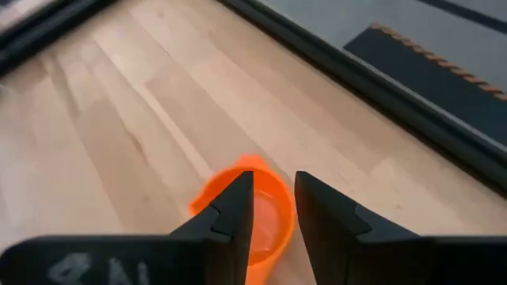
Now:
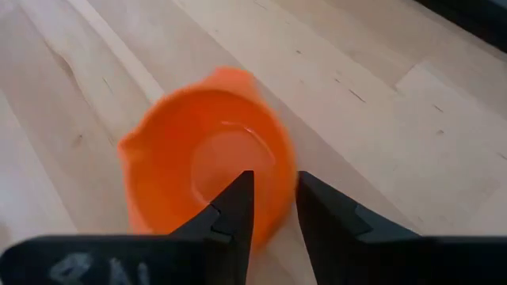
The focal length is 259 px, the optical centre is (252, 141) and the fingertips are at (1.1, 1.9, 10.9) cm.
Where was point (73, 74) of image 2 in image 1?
[142, 150]
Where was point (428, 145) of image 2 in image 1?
[391, 215]
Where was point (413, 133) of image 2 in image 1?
[381, 207]
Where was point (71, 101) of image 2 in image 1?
[141, 170]
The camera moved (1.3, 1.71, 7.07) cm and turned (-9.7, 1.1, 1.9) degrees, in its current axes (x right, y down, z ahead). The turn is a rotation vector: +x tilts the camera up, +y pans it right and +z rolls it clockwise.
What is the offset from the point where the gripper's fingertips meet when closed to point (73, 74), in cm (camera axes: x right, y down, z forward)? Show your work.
Match in image 1: (142, 150)
Lens distortion: small
With the camera's turn undone = (142, 150) rotated by (9.7, -1.1, -1.9) degrees = (135, 110)
Parallax in x = 135 - 73 = 62 px
Pixels from centre = 135 - 252 = -117 px
Depth = (focal length * move right - pixels from centre * move ahead) / parallax = (259 * 1.3 - (-117) * 7.07) / 62 = (336.7 - (-827.19)) / 62 = 1163.89 / 62 = 18.8 cm
Right of the camera: about -13.2 cm
Down from the camera: about -4.9 cm
From the fingertips = (right, down, depth) - fingertips = (-13.2, -4.9, 18.8) - (1.1, 1.9, 10.9) = (-14.3, -6.8, 7.9) cm
If I closed now, would that point be between the fingertips? no
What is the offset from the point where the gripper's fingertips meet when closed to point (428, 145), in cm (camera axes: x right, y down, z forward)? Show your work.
Match in image 1: (391, 215)
Lens distortion: small
With the camera's turn undone = (391, 215) rotated by (9.7, -1.1, -1.9) degrees = (382, 165)
Parallax in x = 382 - 428 = -46 px
Pixels from centre = 382 - 252 = 130 px
Depth = (focal length * move right - pixels from centre * move ahead) / parallax = (259 * 1.3 - 130 * 7.07) / (-46) = (336.7 - 919.1) / (-46) = -582.4 / (-46) = 12.7 cm
Right of the camera = (x - centre x) * depth / focal length = (428 - 252) * 12.7 / 259 = 8.6 cm
Down from the camera = (y - centre y) * depth / focal length = (145 - 141) * 12.7 / 259 = 0.2 cm
From the fingertips = (right, down, depth) - fingertips = (8.6, 0.2, 12.7) - (1.1, 1.9, 10.9) = (7.5, -1.7, 1.8) cm
If I closed now, would that point be between the fingertips? no
